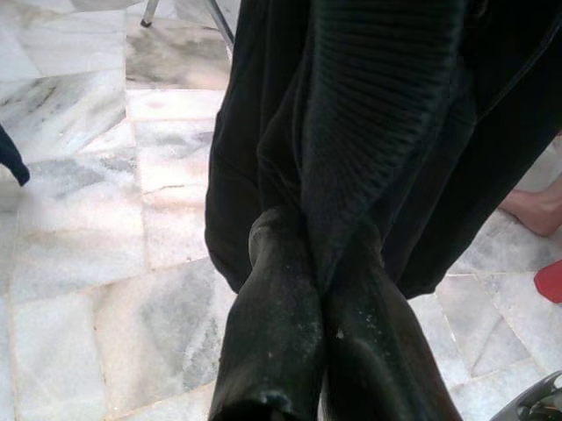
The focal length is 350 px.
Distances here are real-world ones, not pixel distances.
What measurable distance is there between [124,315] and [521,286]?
2.726 feet

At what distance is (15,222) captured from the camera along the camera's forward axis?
0.756m

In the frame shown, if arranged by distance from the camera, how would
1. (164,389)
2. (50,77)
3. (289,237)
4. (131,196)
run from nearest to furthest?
(289,237) < (164,389) < (131,196) < (50,77)

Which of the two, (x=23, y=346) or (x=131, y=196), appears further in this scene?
(x=131, y=196)

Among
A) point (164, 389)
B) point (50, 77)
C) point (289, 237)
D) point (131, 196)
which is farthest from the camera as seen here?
point (50, 77)

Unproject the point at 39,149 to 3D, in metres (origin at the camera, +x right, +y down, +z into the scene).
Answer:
(-0.572, -0.156, 0.839)

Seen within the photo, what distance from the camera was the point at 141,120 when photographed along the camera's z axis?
2.943 ft

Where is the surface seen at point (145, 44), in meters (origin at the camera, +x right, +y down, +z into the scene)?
(-0.392, -0.506, 1.035)

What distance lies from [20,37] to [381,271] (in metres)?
1.320

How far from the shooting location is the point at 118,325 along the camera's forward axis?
66.6cm

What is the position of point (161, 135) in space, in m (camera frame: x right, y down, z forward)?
(-0.292, -0.198, 0.881)

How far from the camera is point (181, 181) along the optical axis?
827 millimetres

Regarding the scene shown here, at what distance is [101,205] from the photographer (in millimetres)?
785

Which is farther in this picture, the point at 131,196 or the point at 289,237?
the point at 131,196

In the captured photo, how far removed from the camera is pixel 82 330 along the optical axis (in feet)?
2.160

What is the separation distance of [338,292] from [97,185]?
0.862 meters

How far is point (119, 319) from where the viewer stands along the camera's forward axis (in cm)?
67.3

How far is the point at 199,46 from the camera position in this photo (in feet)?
3.424

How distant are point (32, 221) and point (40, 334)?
0.826 ft

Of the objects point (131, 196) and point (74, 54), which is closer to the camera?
point (131, 196)

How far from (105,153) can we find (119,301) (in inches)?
14.61

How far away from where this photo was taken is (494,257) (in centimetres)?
78.9

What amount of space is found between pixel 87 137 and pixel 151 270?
39.7 centimetres
